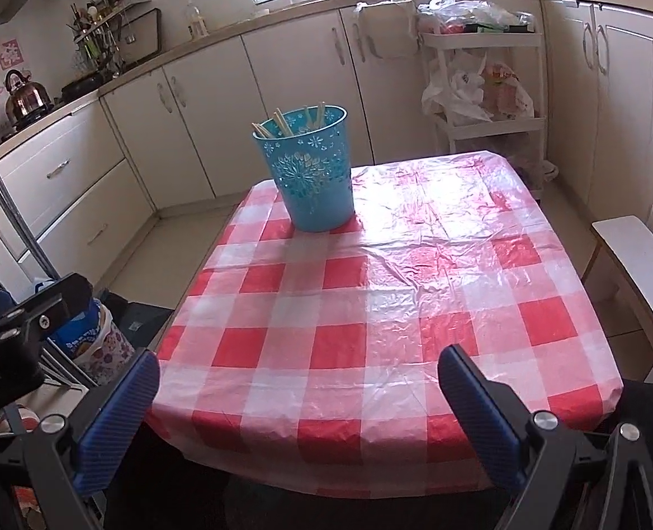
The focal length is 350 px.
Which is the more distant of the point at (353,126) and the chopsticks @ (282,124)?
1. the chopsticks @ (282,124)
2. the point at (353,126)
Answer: 2.
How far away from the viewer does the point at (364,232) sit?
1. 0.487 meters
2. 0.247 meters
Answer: 1.
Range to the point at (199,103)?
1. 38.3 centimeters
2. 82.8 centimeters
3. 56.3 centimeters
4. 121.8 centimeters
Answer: 4.
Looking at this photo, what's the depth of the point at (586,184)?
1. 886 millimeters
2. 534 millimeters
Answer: 1.
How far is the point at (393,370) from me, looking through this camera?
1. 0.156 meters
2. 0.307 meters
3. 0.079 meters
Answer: 2.
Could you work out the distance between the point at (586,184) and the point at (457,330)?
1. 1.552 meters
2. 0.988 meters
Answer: 2.
